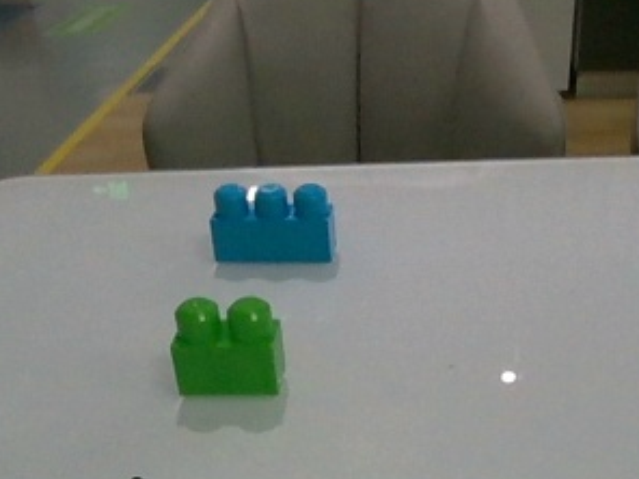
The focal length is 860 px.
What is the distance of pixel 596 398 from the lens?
1.718ft

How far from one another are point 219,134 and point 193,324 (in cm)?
52.1

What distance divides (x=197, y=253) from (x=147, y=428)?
241mm

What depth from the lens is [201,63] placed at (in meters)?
1.018

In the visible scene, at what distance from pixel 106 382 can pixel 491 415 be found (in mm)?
253

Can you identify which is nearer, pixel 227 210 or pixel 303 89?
pixel 227 210

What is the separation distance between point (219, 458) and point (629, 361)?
274 millimetres

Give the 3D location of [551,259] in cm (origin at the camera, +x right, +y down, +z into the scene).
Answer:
(19.1, 1.7, 69.6)

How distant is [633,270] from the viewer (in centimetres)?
67.2

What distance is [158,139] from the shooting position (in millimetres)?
1043

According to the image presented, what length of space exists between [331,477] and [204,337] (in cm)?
11.7

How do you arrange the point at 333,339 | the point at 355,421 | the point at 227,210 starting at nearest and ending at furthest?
1. the point at 355,421
2. the point at 333,339
3. the point at 227,210

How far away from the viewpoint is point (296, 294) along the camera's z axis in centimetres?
66.7

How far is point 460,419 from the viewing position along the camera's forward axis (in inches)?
20.26

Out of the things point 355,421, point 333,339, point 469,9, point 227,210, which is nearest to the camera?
point 355,421

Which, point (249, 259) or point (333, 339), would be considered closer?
point (333, 339)

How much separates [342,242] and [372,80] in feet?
0.997

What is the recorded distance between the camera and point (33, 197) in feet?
2.949

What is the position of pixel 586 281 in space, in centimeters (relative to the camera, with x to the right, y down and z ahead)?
(20.8, 3.3, 65.8)

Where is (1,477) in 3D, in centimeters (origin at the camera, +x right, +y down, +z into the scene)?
(-18.2, 13.7, 50.3)

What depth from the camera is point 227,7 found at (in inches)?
39.68

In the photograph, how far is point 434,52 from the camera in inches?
38.28

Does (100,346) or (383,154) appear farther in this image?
(383,154)
